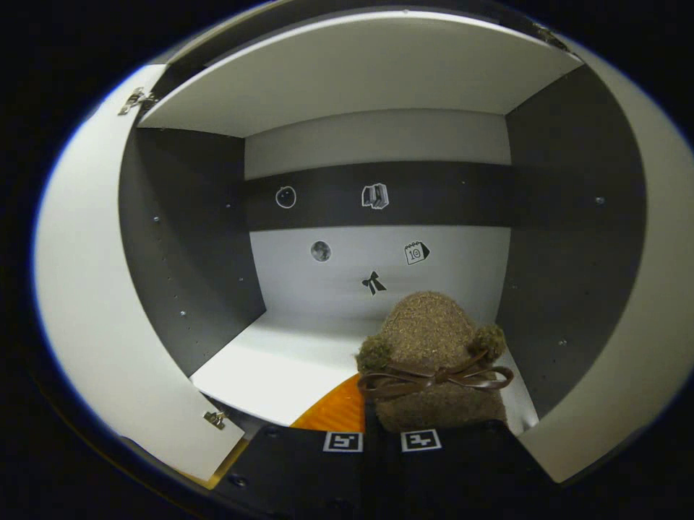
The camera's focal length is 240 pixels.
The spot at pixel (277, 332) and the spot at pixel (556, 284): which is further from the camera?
spot at pixel (277, 332)
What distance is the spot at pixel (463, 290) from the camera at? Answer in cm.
37.6
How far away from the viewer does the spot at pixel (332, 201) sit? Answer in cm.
38.8
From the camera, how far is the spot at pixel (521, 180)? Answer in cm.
25.1
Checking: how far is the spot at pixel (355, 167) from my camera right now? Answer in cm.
35.8
